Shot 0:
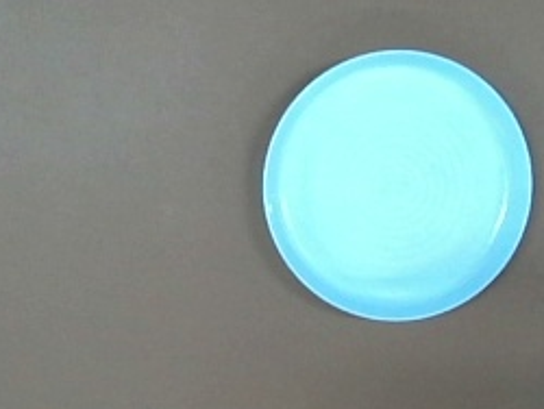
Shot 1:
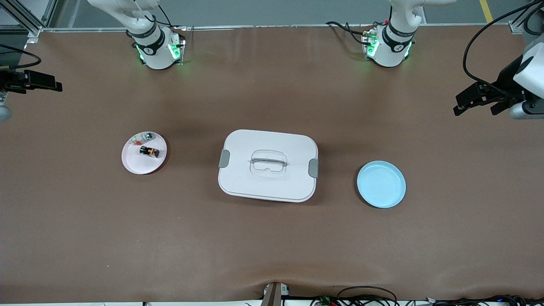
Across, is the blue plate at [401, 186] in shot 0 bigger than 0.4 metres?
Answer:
No.
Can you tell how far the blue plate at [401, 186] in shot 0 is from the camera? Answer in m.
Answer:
0.594 metres.
